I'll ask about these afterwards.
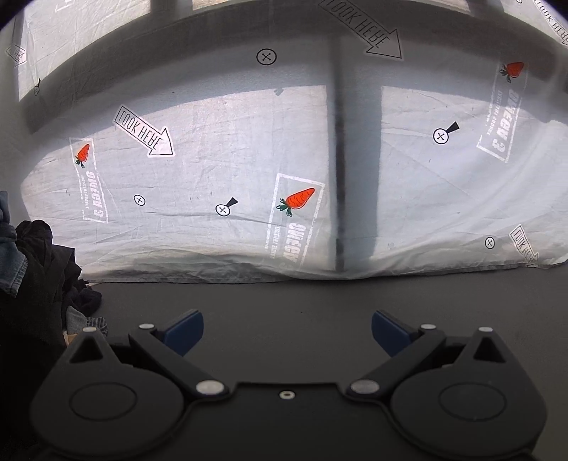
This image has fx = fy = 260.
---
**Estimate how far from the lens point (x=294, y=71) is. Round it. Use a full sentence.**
Looking through the camera, point (x=294, y=71) is about 13 in away.

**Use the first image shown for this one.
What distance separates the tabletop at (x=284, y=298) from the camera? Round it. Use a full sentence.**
The tabletop at (x=284, y=298) has a depth from the camera of 20 in.

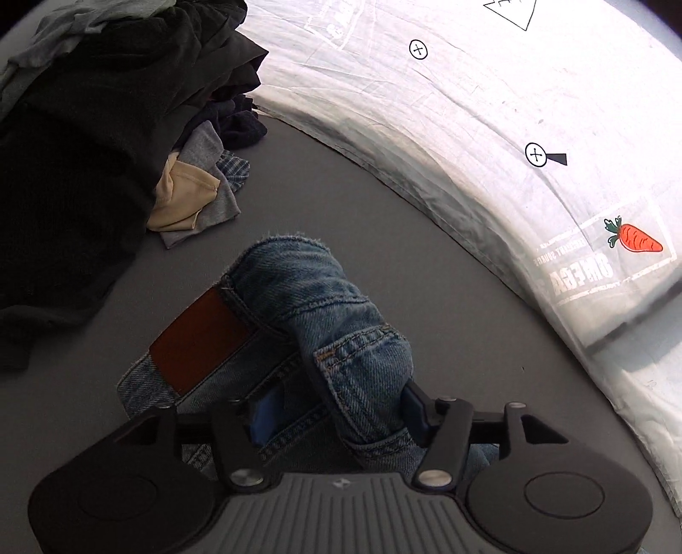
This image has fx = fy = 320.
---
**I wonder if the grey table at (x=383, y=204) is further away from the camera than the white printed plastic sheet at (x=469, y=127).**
Yes

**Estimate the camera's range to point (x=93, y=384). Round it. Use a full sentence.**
In camera coordinates, point (x=93, y=384) has a depth of 8 in.

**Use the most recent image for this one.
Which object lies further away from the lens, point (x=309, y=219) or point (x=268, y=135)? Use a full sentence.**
For point (x=309, y=219) versus point (x=268, y=135), the deeper object is point (x=268, y=135).

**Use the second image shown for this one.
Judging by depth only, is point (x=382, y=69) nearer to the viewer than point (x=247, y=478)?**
No

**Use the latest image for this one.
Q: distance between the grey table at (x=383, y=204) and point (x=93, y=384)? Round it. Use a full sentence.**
The actual distance between the grey table at (x=383, y=204) and point (x=93, y=384) is close to 16 in.

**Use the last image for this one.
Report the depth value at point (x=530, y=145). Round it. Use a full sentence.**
Seen from the camera, point (x=530, y=145) lies at a depth of 11 in.

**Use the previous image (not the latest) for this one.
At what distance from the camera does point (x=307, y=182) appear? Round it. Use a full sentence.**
Point (x=307, y=182) has a depth from the camera of 17 in.

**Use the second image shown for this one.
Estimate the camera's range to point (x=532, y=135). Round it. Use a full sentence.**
The distance from the camera to point (x=532, y=135) is 10 in.

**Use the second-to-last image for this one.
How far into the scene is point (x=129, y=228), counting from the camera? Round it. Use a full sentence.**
Point (x=129, y=228) has a depth from the camera of 22 in.

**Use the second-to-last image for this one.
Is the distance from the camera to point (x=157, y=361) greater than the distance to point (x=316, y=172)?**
No

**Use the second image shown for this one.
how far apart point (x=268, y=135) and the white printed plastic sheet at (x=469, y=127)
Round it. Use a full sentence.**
In the real scene, point (x=268, y=135) and the white printed plastic sheet at (x=469, y=127) are separated by 12 in, point to point.

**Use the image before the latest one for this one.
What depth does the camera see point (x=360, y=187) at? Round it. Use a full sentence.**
Looking through the camera, point (x=360, y=187) is about 17 in away.

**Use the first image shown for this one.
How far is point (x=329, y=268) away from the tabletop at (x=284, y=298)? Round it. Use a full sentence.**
The segment joining point (x=329, y=268) and the tabletop at (x=284, y=298) has a length of 4 in.

